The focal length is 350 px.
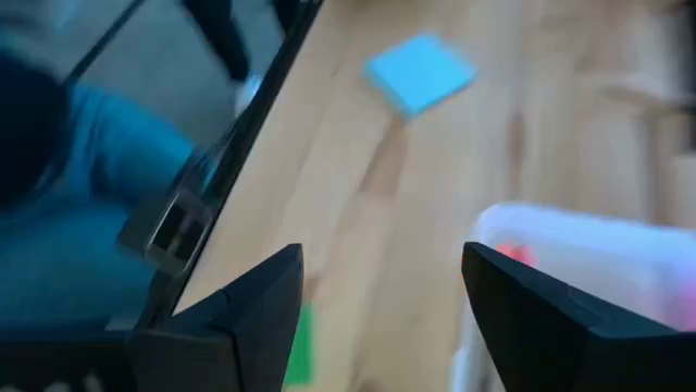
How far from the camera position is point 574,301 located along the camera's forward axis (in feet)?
0.22

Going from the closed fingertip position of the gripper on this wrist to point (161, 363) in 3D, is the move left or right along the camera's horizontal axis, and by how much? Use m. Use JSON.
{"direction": "left", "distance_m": 0.033}

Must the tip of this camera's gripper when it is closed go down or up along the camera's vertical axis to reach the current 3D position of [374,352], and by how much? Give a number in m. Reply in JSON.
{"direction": "down", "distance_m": 0.081}

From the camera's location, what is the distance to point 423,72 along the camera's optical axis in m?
0.33

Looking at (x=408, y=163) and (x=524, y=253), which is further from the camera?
(x=408, y=163)

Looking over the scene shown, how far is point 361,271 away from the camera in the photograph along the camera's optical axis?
0.827ft

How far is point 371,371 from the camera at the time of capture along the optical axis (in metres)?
0.22

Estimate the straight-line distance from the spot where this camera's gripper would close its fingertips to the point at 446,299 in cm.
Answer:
14.8

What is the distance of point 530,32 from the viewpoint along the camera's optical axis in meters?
0.35

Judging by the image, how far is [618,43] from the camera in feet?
1.10

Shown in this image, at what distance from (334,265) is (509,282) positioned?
185mm

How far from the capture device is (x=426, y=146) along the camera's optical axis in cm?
29.8

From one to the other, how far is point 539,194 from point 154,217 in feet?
0.90

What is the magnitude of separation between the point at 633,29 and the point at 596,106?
11.3 centimetres

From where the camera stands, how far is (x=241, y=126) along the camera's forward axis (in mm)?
324

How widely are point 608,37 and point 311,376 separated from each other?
0.40 meters

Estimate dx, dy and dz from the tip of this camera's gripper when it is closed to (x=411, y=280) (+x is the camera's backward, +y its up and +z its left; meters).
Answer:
(-0.137, -0.039, -0.030)

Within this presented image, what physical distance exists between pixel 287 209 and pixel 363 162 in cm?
7.3

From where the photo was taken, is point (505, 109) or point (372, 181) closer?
point (372, 181)

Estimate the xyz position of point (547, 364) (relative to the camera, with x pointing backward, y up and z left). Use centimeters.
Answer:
(-6.8, -3.2, -3.7)

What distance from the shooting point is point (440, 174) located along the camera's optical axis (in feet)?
0.93

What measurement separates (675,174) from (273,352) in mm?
330

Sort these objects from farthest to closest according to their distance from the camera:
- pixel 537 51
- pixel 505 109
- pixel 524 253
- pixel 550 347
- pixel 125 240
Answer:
pixel 537 51, pixel 505 109, pixel 524 253, pixel 125 240, pixel 550 347

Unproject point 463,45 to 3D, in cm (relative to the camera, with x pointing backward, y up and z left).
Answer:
(-35.1, 15.2, -11.0)

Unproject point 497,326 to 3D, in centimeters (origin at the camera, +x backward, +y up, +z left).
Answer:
(-8.6, -3.1, -3.5)

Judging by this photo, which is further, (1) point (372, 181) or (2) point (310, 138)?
(2) point (310, 138)

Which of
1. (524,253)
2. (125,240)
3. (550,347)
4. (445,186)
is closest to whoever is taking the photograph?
(550,347)
